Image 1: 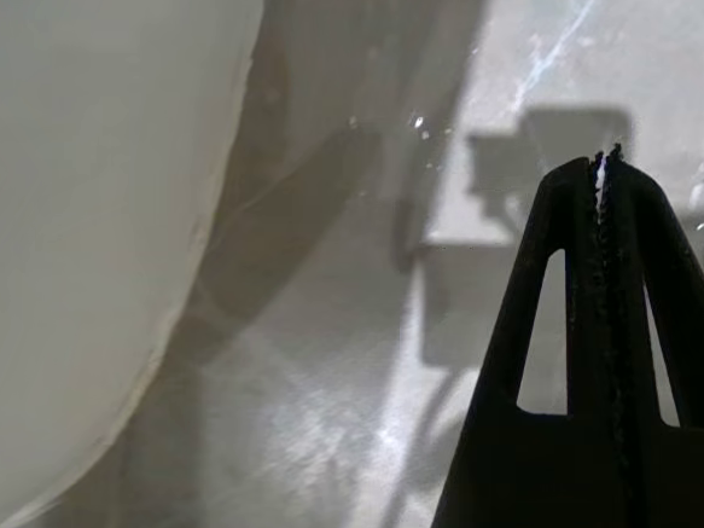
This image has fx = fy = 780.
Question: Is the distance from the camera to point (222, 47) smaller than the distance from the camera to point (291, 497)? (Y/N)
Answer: Y

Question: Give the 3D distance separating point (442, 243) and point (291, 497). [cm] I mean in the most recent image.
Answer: 11.9 centimeters

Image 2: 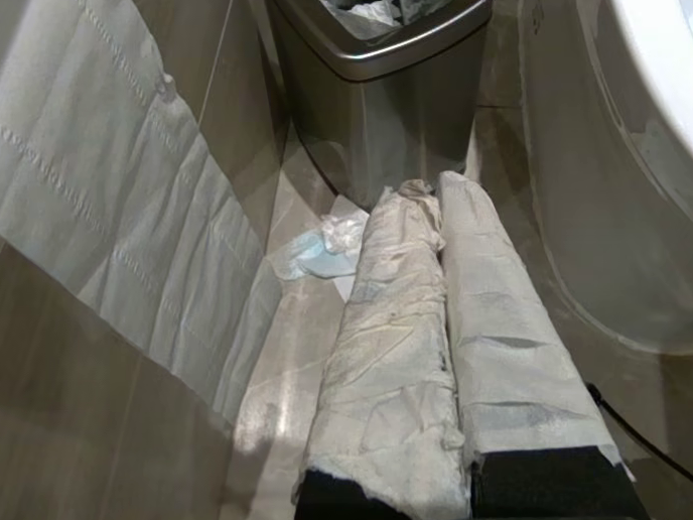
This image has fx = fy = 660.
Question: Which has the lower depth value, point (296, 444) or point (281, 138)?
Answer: Point (296, 444)

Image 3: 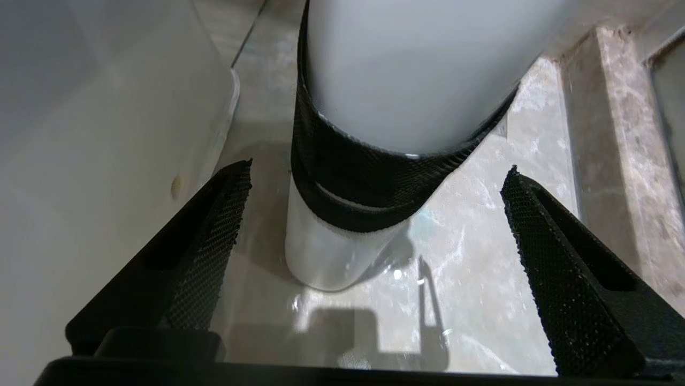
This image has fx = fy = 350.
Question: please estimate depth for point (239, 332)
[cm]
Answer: 19.8 centimeters

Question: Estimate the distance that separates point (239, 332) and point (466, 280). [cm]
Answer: 14.7 centimeters

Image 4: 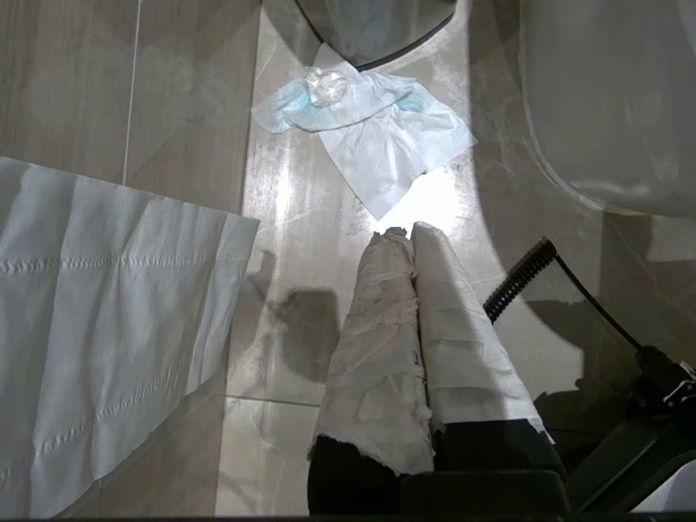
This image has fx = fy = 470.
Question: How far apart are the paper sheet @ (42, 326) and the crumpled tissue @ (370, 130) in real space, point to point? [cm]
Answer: 49.9 centimeters

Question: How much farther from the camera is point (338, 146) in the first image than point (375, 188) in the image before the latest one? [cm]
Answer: 20.4 centimeters

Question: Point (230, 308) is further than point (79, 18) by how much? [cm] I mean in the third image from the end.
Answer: 16.7 centimeters

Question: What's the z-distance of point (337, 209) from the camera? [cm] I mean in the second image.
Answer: 80.2 centimeters

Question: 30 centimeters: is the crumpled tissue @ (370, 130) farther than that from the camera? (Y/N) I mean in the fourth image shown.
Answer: Y

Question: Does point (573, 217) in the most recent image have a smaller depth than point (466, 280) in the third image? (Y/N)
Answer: N

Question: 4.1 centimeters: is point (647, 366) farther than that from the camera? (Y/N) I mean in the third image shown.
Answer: Y

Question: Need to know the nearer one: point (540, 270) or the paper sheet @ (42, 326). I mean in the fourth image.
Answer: The paper sheet @ (42, 326)

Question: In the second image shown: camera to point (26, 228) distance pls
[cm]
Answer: 17.8 centimeters

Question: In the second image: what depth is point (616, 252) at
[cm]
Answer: 64.3 centimeters

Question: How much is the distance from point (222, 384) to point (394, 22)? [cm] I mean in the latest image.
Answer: 45.6 centimeters

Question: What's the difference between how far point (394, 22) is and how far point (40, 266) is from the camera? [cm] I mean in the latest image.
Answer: 37.1 centimeters

